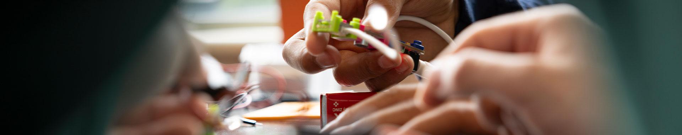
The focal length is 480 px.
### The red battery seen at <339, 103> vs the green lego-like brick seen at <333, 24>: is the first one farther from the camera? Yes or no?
Yes.

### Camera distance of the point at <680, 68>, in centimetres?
The point at <680, 68> sits about 10.1 centimetres away.

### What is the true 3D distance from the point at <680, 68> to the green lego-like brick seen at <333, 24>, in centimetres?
It comes to 11.1 centimetres.

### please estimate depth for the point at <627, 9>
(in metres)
Around 0.103 metres.

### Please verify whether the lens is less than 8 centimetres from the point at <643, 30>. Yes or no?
No.

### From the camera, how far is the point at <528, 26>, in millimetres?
That's 117 millimetres.

